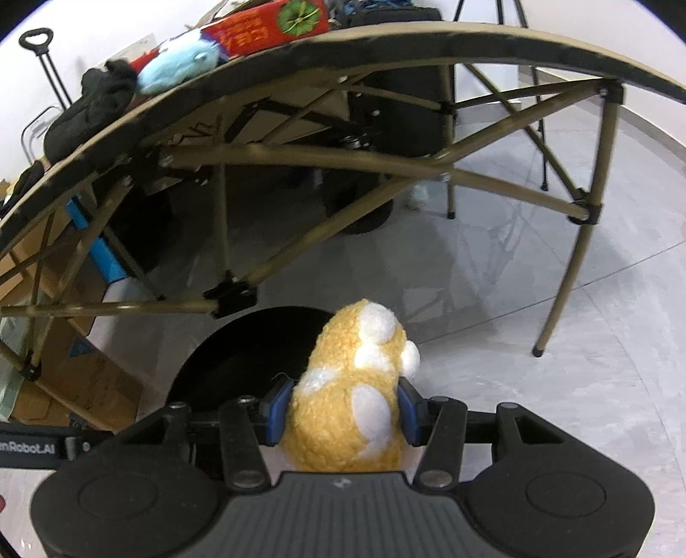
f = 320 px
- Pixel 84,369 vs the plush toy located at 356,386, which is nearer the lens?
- the plush toy located at 356,386
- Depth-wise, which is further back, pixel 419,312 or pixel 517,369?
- pixel 419,312
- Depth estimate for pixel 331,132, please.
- 655 millimeters
